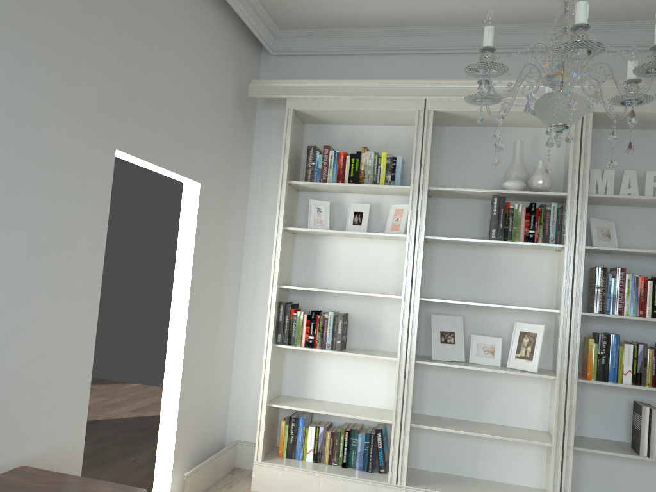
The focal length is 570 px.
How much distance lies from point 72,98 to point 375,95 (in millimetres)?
2019

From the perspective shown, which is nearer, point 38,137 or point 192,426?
point 38,137

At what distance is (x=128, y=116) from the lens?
9.25 ft

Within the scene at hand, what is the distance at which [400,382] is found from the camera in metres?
3.67

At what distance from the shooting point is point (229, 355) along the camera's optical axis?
167 inches

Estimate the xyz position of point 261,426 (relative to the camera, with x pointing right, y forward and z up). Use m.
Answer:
(-0.45, 3.86, -1.23)

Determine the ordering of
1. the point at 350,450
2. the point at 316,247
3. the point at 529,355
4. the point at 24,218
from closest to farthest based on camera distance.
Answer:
the point at 24,218
the point at 529,355
the point at 350,450
the point at 316,247

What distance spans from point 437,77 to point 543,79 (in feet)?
8.29

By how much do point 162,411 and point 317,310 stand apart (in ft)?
4.02

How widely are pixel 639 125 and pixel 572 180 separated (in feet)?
2.22

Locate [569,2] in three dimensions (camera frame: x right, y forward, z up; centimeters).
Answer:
(74, 173, 74)

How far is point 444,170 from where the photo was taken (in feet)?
13.4

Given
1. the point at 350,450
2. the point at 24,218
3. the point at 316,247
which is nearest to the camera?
the point at 24,218

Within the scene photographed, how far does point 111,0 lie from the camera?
263cm

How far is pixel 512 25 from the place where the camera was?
3.96 m

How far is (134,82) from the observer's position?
2.85 metres

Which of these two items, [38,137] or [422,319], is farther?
[422,319]

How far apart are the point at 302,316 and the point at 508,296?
1.43 m

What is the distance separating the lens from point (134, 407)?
18.9 feet

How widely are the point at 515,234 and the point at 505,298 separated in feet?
1.75

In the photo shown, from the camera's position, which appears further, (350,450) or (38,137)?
(350,450)

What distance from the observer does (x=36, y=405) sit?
2341 millimetres

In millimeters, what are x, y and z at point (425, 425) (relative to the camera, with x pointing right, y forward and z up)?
(625, 3660, -1158)
